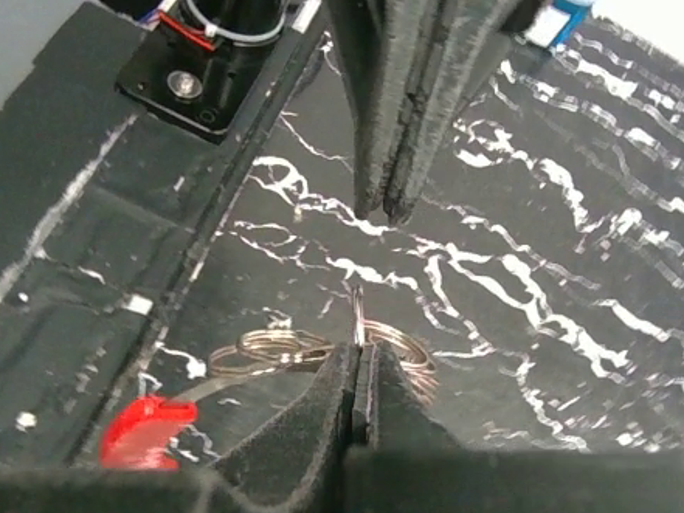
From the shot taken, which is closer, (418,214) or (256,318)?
(256,318)

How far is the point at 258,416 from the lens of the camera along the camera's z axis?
13.33 inches

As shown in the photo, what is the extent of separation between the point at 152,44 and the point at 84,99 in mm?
61

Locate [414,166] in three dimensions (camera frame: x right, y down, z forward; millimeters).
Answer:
(15, -19, 140)

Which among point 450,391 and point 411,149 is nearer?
point 411,149

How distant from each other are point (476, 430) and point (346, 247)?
0.433ft

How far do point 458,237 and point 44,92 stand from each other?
0.260m

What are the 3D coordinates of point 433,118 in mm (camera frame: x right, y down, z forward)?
(19, -28, 139)

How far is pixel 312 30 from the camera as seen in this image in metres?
0.492

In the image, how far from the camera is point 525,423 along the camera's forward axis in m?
0.390

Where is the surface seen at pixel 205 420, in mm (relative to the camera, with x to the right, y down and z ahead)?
(-65, 80, 329)

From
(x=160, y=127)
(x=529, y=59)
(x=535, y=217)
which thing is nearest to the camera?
(x=160, y=127)

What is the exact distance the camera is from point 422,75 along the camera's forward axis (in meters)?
0.138

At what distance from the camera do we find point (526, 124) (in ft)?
1.726

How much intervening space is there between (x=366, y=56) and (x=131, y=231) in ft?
0.763

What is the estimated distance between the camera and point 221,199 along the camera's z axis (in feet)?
1.299

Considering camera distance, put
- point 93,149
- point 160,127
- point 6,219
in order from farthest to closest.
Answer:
point 160,127, point 93,149, point 6,219

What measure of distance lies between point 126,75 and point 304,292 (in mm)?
167

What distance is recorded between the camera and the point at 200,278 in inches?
14.40

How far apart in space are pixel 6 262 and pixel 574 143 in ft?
1.364

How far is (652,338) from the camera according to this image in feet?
1.513

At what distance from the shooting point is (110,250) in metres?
0.358

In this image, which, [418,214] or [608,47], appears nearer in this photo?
[418,214]
